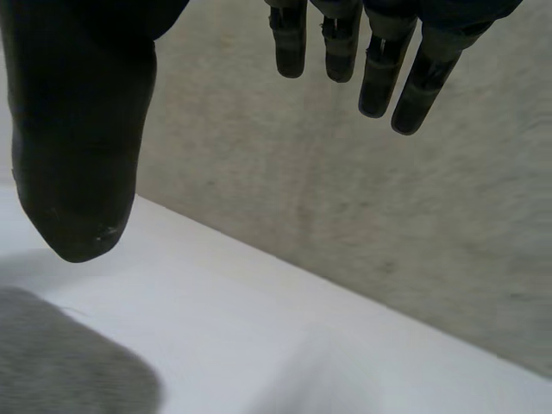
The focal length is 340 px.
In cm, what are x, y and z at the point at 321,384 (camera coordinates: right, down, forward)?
(5.5, 20.4, 38.2)

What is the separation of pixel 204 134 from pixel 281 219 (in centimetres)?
26.6

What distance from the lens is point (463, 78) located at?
1.802ft

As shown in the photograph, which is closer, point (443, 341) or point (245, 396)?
point (245, 396)

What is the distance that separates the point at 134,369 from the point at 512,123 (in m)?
0.617

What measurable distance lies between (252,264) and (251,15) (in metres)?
0.511

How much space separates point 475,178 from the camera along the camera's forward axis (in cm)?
55.5

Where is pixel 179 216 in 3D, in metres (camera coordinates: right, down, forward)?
(-0.222, 0.030, 0.811)

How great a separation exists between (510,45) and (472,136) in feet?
0.472

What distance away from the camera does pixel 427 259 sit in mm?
600

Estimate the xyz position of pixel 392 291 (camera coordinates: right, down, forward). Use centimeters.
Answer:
(22.3, 16.4, 63.2)

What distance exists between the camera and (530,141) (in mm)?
519

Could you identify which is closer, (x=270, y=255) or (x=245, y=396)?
(x=245, y=396)

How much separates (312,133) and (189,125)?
306mm

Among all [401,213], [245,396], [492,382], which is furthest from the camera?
[401,213]

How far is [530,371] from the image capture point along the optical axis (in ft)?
1.790

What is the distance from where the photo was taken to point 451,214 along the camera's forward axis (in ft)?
1.893

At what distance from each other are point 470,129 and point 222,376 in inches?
20.54

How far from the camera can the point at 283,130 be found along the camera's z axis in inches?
27.38

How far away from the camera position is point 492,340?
567 millimetres

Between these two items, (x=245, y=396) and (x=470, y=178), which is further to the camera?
(x=470, y=178)

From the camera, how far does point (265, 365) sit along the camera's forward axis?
0.386m

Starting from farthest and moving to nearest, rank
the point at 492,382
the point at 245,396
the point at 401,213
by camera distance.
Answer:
the point at 401,213, the point at 492,382, the point at 245,396
